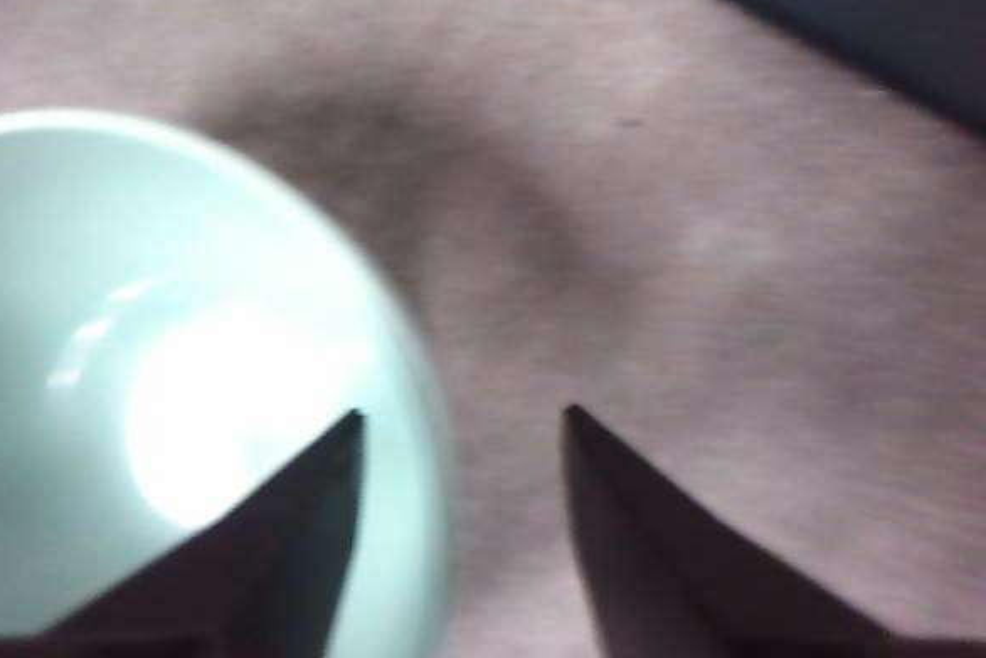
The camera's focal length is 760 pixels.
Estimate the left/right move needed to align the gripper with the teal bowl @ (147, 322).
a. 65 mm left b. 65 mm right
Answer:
a
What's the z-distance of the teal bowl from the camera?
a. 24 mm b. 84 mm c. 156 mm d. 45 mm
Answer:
c
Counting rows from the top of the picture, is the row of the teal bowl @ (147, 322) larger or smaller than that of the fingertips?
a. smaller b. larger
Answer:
a
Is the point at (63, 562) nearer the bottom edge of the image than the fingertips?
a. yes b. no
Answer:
a
